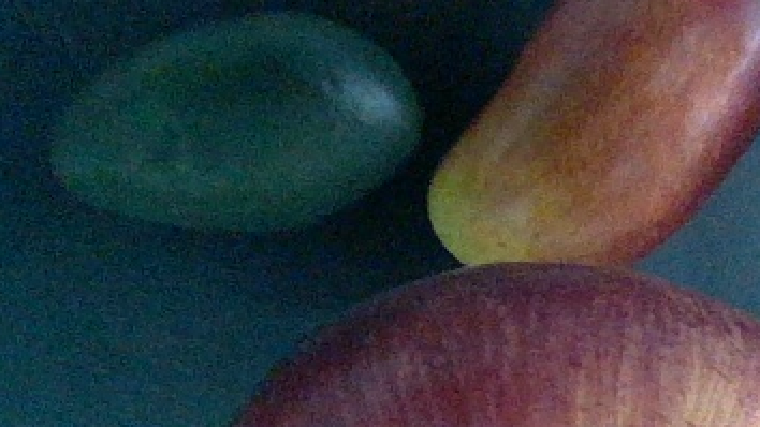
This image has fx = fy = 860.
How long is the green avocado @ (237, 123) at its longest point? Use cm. 10
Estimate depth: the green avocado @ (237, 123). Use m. 0.21
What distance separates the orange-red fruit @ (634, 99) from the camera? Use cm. 21
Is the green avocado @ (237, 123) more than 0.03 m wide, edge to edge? yes
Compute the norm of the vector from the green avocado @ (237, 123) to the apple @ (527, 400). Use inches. 7
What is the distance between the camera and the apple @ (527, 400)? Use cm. 7
